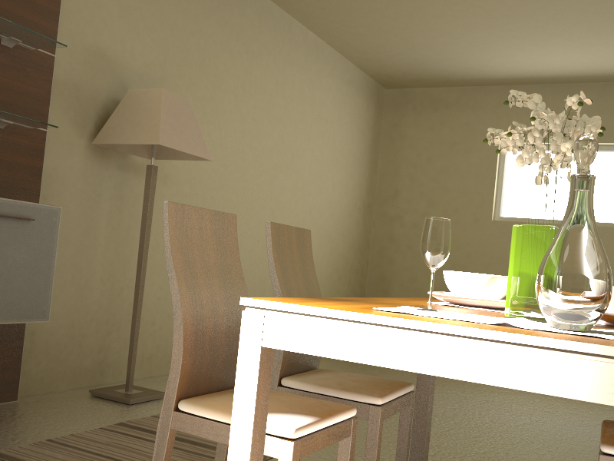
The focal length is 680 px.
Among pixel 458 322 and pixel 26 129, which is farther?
pixel 26 129

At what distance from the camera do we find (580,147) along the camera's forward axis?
1462mm

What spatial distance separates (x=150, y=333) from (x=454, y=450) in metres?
2.17

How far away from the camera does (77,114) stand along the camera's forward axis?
154 inches

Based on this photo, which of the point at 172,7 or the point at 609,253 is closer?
the point at 172,7

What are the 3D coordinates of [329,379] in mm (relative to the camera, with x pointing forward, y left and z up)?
(2383, -80, -523)

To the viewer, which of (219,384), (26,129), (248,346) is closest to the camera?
(248,346)

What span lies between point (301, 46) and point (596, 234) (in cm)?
504

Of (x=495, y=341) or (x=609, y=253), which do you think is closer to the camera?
(x=495, y=341)

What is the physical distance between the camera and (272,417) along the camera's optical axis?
5.73 feet

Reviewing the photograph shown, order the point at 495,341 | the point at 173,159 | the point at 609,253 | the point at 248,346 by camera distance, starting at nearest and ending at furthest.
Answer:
the point at 495,341 → the point at 248,346 → the point at 173,159 → the point at 609,253

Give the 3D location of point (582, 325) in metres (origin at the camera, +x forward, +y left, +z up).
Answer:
(1.41, -0.58, -0.20)

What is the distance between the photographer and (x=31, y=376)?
3.73m

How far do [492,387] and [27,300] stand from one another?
390 centimetres

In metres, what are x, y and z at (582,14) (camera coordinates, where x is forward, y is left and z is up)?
(5.27, -2.12, 1.66)

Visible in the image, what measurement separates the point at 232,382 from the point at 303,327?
0.74 metres

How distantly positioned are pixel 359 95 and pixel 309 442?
597 centimetres

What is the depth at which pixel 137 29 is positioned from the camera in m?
4.29

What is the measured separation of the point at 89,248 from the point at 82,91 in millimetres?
907

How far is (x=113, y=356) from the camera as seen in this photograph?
4275 mm

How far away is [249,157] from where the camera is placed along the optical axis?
552 centimetres

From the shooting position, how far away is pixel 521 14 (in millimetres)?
5402

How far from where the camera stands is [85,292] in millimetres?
4038
